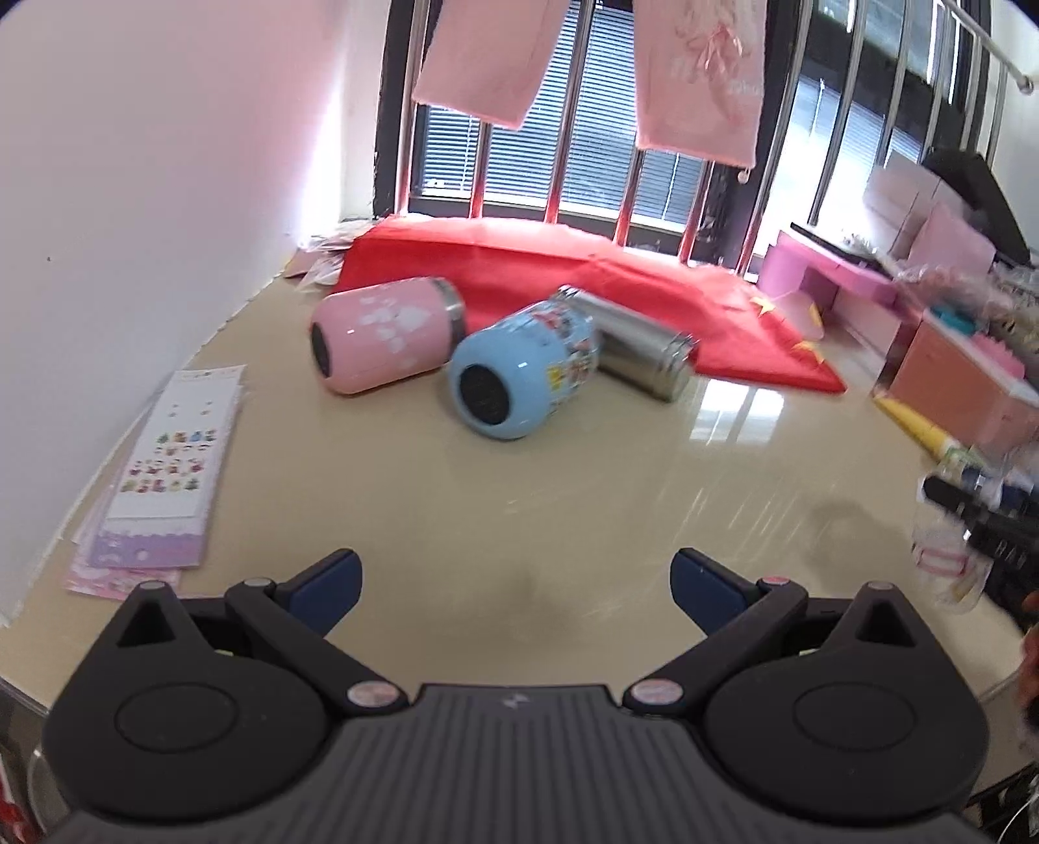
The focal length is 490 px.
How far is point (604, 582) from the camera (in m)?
0.271
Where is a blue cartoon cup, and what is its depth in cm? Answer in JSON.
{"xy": [510, 373], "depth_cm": 31.5}
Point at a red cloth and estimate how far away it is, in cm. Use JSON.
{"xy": [503, 265], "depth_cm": 57.4}
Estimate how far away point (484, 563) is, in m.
0.272
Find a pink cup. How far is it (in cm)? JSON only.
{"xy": [376, 335], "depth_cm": 34.5}
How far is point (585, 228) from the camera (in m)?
0.821
